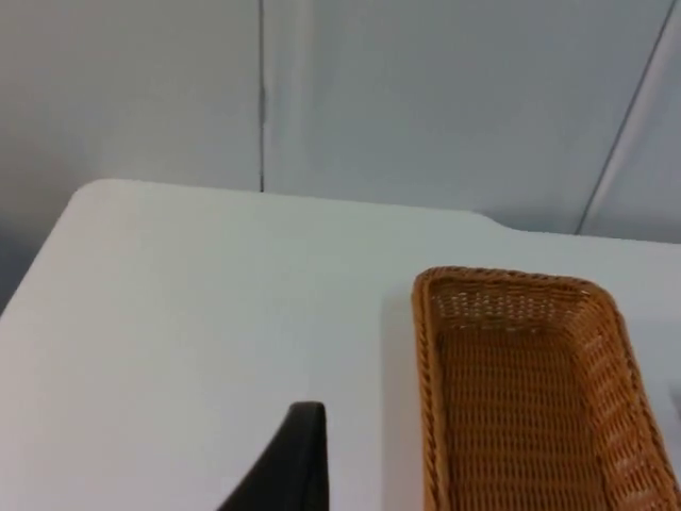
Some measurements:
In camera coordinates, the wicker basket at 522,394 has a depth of 58 cm.
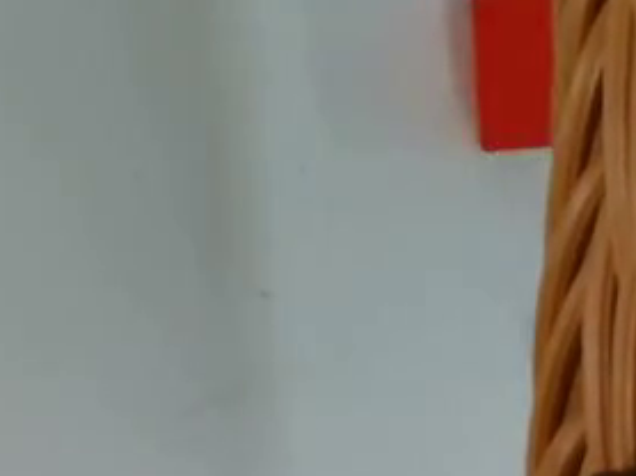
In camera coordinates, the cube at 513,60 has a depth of 40 cm.
